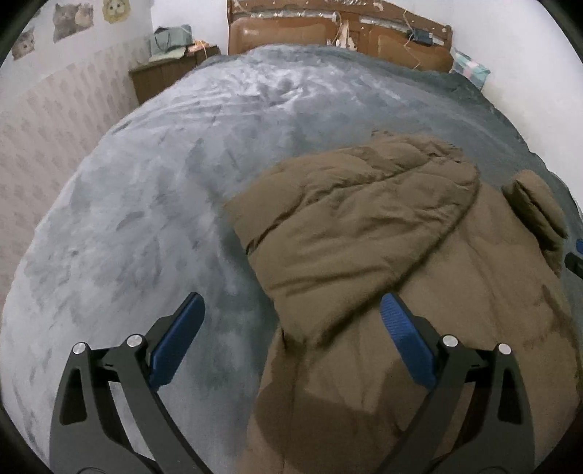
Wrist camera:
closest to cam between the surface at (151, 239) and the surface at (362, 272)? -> surface at (362, 272)
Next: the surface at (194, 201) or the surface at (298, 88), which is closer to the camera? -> surface at (194, 201)
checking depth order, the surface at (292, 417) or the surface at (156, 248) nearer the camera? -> surface at (292, 417)
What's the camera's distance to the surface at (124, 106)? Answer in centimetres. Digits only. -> 108.9
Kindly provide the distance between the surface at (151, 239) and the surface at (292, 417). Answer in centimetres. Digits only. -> 26.3
